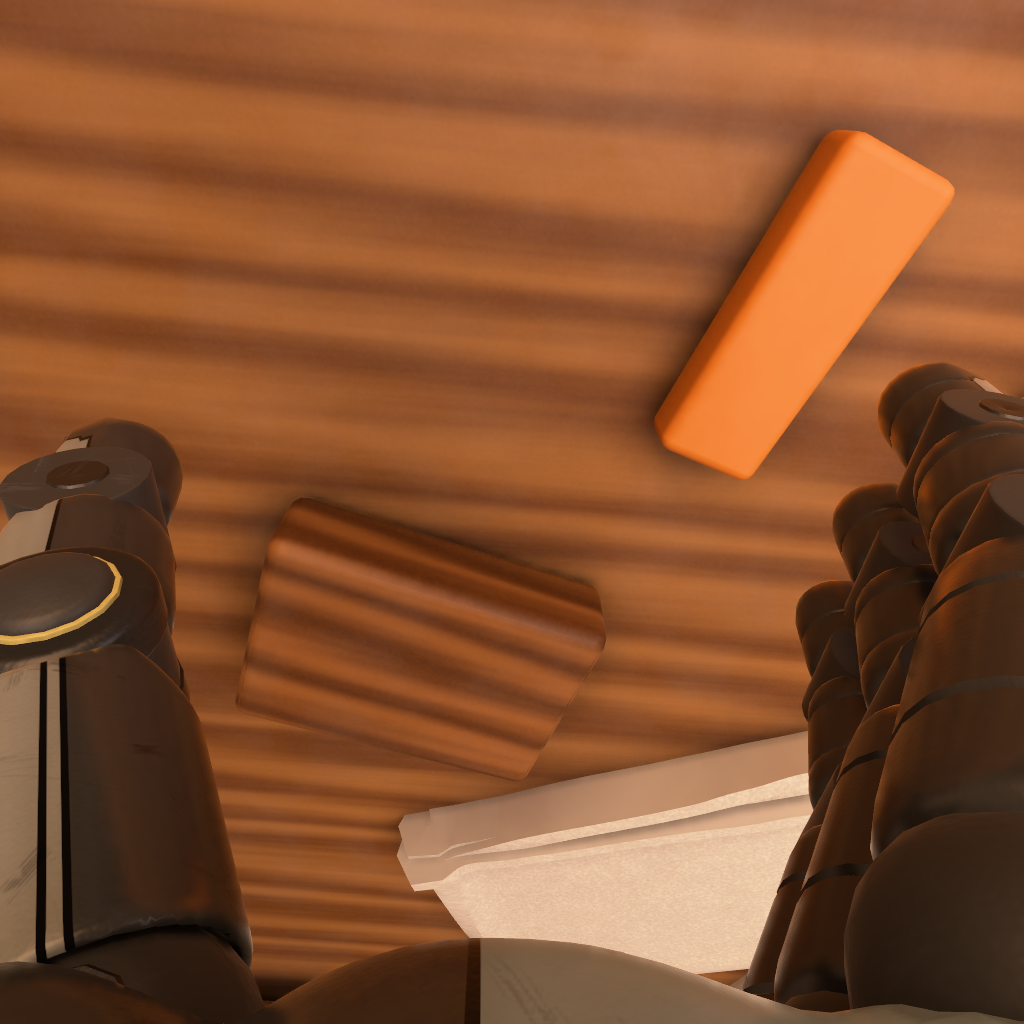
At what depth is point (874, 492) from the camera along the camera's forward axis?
15.4cm

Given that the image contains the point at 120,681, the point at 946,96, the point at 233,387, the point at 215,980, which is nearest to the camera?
the point at 215,980

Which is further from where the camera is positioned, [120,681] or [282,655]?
[282,655]

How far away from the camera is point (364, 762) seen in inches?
18.40

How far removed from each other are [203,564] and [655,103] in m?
0.326

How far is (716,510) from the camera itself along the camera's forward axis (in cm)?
35.0

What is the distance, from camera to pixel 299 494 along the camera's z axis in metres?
0.350

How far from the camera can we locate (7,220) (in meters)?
0.280

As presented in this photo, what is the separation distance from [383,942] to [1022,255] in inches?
27.34

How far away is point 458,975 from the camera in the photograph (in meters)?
0.034

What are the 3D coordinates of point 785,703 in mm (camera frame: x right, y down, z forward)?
(180, 126, 428)

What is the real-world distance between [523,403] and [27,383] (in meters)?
0.244

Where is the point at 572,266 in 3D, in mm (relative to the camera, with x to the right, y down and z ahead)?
(27, -108, 286)

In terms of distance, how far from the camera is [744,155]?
0.262 meters

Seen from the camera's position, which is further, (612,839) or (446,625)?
(612,839)

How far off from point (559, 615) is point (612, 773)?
0.624ft

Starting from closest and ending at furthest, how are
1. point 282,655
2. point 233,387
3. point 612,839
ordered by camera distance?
point 233,387 < point 282,655 < point 612,839

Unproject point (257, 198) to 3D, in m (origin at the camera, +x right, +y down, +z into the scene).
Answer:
(-0.107, -0.132, 0.274)

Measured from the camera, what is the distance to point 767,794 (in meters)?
0.419

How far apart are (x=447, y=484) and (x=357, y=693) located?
126 millimetres

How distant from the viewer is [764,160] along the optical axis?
26.3 centimetres

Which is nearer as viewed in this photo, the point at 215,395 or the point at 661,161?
the point at 661,161

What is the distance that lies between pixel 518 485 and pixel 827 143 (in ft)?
0.649
